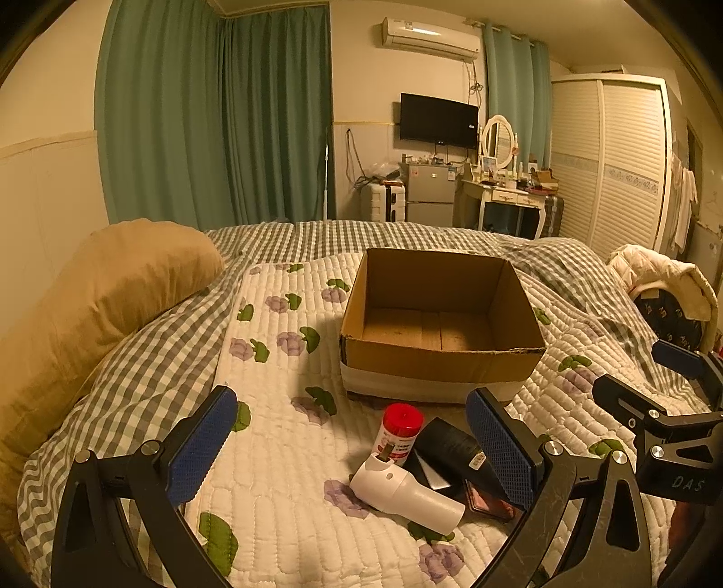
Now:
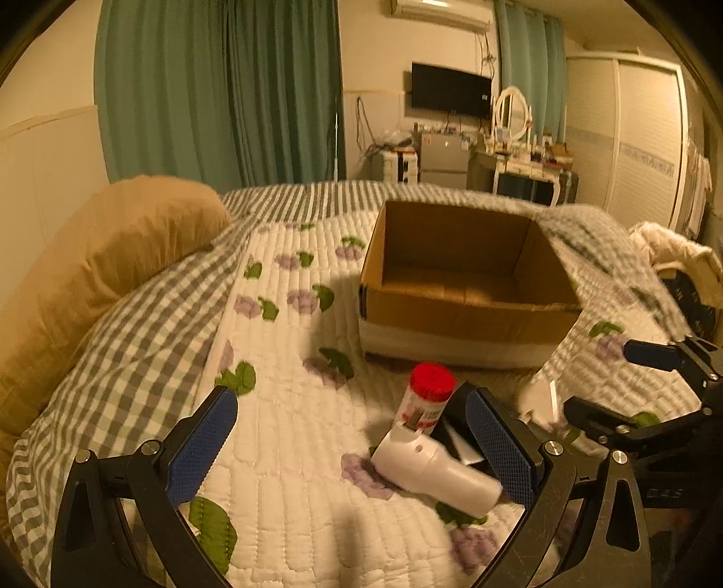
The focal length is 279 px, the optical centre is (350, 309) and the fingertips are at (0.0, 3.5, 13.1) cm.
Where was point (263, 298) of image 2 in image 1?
[255, 341]
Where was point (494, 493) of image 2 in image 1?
[458, 514]
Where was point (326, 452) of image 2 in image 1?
[311, 479]
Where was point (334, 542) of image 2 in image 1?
[317, 551]
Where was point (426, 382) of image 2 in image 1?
[397, 420]
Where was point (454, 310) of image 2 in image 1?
[424, 355]
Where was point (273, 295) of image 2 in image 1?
[264, 337]
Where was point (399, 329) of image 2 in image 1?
[376, 372]
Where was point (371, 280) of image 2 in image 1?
[350, 329]
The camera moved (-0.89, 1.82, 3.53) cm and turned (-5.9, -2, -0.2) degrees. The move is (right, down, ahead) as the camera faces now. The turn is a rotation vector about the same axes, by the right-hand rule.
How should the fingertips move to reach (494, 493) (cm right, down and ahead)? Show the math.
Same point in image 1: (458, 514)
Lens distortion: too large to triangulate
Estimated depth ≈ 14.5 cm
Right of the camera ≈ 10.1 cm
Down from the camera ≈ 12.9 cm
Offset = (right, down, depth) - fingertips = (10.1, 12.9, 14.5) - (0.0, 3.5, 13.1) = (10.1, 9.4, 1.4) cm
Is that point where the fingertips would close? no
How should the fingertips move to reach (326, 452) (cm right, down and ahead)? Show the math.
Same point in image 1: (311, 479)
Lens distortion: too large to triangulate
Estimated depth ≈ 18.1 cm
Right of the camera ≈ -1.7 cm
Down from the camera ≈ 10.3 cm
Offset = (right, down, depth) - fingertips = (-1.7, 10.3, 18.1) - (0.0, 3.5, 13.1) = (-1.7, 6.8, 5.0) cm
Is that point where the fingertips would close? no
